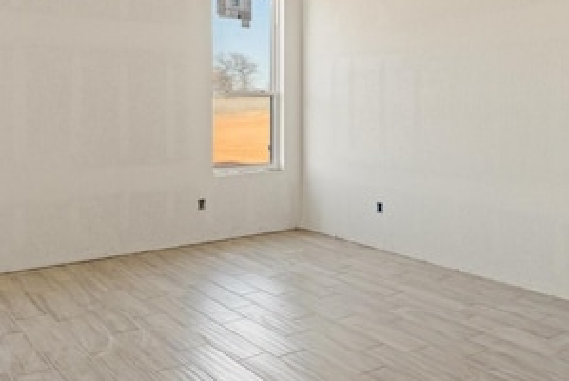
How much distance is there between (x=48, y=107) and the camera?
496 centimetres

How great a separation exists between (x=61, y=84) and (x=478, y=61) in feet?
10.5

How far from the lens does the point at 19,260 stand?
4980 mm

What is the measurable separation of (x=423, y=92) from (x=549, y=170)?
1.27 m

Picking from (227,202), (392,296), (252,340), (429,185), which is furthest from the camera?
(227,202)

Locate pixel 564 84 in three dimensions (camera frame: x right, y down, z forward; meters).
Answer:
(1.81, -0.68, 3.88)

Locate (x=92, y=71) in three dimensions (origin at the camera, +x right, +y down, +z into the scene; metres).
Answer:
(-1.54, -0.97, 5.10)

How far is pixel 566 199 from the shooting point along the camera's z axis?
3.95m

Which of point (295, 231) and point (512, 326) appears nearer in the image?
point (512, 326)

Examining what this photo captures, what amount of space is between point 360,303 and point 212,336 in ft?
3.26

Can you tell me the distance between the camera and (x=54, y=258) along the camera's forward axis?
5119mm

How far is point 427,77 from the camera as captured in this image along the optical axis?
4874mm

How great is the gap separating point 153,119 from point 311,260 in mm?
1801

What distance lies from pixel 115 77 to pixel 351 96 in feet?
6.76

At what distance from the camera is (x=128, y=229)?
5430 millimetres

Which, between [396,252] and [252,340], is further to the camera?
[396,252]

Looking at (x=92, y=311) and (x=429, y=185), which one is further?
(x=429, y=185)

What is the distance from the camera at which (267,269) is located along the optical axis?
4.90 meters

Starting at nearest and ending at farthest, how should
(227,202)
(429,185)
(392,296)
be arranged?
1. (392,296)
2. (429,185)
3. (227,202)

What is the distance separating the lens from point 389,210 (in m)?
5.39

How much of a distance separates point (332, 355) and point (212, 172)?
9.38 feet

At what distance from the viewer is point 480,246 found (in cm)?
459

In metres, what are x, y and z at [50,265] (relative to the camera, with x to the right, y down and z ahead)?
(-1.78, 0.55, 5.10)
